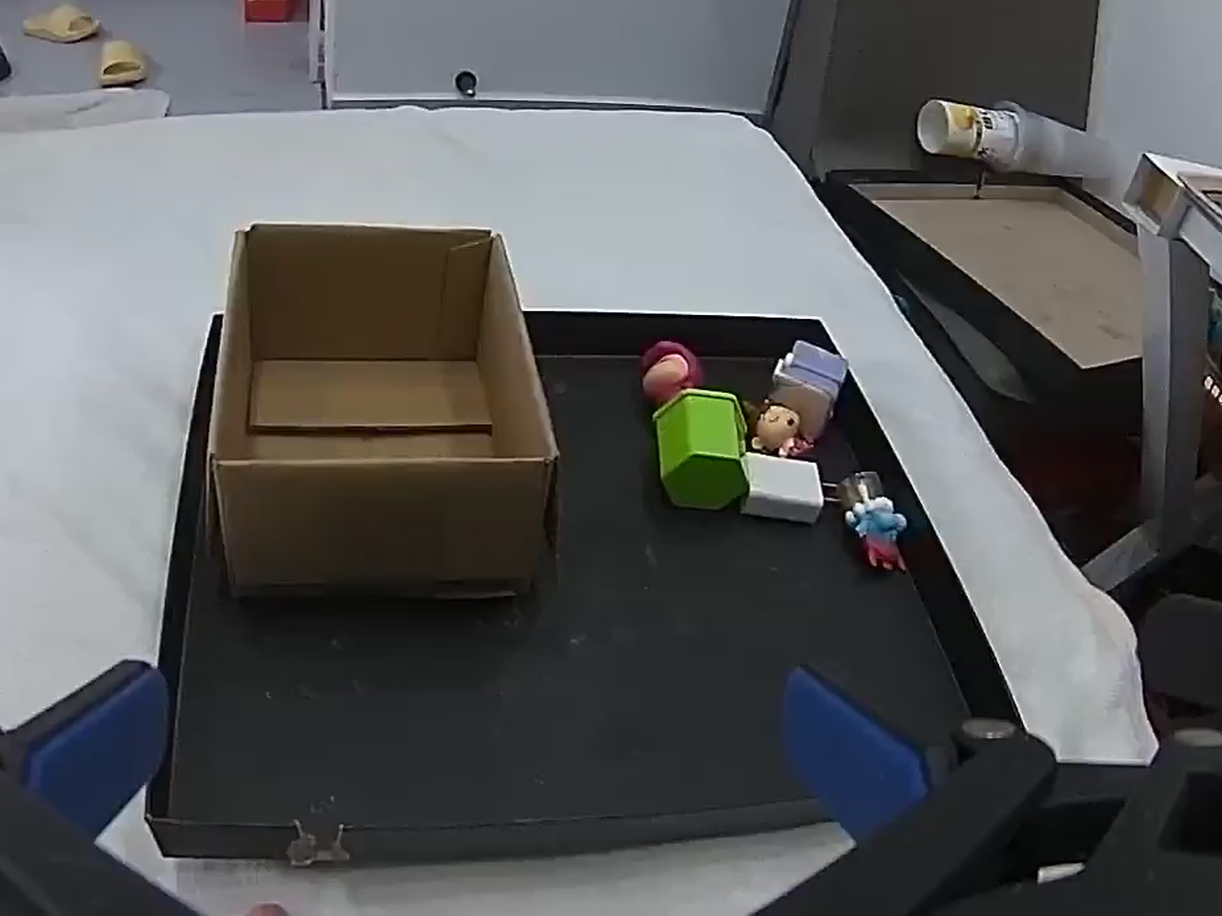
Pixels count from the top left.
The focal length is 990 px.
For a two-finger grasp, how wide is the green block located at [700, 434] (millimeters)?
47 mm.
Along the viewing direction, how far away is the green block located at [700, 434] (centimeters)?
51.5 cm.
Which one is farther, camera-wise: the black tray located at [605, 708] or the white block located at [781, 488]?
The white block.
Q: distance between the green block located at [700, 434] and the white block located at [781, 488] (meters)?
0.058 m.
